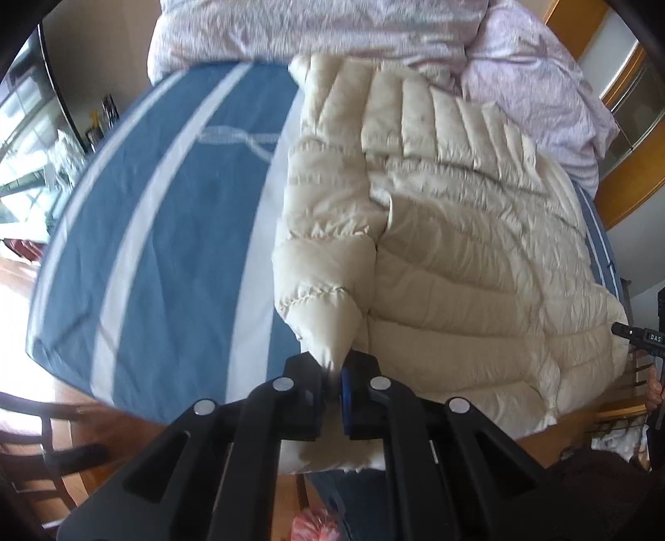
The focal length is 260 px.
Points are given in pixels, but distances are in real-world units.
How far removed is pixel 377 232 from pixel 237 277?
0.11 meters

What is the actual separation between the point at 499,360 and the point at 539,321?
3.52 inches

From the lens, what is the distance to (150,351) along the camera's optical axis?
0.518 feet

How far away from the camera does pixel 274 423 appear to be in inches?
2.45

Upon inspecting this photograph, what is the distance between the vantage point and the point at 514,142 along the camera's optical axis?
0.26m

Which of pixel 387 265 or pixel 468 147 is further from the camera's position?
pixel 468 147

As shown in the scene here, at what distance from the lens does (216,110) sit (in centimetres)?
28.1

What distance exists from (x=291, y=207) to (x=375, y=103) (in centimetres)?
17.5

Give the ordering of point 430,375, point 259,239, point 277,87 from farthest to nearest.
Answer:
point 277,87
point 259,239
point 430,375

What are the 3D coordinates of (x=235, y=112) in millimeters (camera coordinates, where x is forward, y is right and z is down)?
(284, -131, -219)

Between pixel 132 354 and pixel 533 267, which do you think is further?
pixel 533 267

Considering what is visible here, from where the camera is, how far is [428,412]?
0.07 metres

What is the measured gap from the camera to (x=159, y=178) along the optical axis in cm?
22.5

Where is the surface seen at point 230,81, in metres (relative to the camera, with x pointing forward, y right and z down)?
(0.313, -0.165, -0.315)

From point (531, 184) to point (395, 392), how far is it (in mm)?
360

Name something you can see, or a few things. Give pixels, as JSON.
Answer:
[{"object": "crumpled pale lilac duvet", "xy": [332, 37]}, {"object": "wooden chair", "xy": [29, 441]}]

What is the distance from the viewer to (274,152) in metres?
0.27

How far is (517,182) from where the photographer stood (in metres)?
0.26
